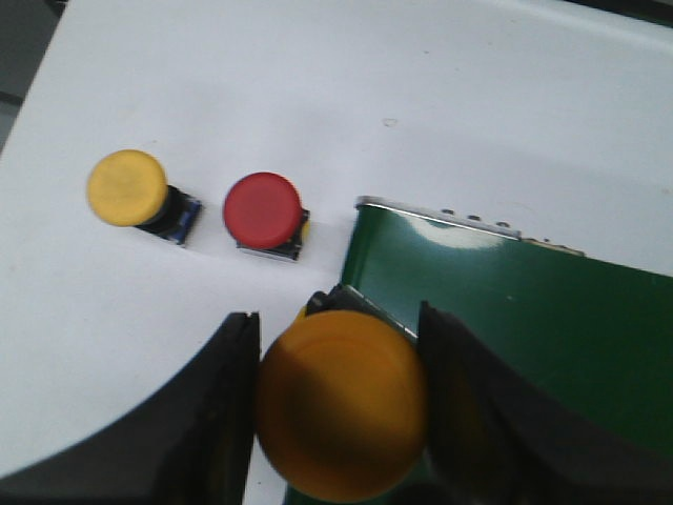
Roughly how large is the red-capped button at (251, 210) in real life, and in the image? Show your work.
Real span ≈ 3.8 cm
Opposite edges: (223, 210), (302, 210)
Span in pixels = 302 - 223 = 79 px
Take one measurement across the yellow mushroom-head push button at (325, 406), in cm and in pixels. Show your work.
Real span ≈ 3.6 cm
Opposite edges: (257, 406), (426, 406)
Span in pixels = 426 - 257 = 169 px
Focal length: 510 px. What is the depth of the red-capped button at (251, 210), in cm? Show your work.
Distance = focal length × real span / span in pixels = 510 × 3.8 / 79 = 24.5 cm
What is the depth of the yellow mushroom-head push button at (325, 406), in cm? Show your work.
Distance = focal length × real span / span in pixels = 510 × 3.6 / 169 = 10.9 cm
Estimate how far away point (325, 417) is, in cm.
10.5
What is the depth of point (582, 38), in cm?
35.3
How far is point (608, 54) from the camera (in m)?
0.351
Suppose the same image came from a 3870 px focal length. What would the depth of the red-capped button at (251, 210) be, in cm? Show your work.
Distance = focal length × real span / span in pixels = 3870 × 3.8 / 79 = 186.2 cm
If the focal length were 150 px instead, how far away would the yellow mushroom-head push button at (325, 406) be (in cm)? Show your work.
Distance = focal length × real span / span in pixels = 150 × 3.6 / 169 = 3.2 cm
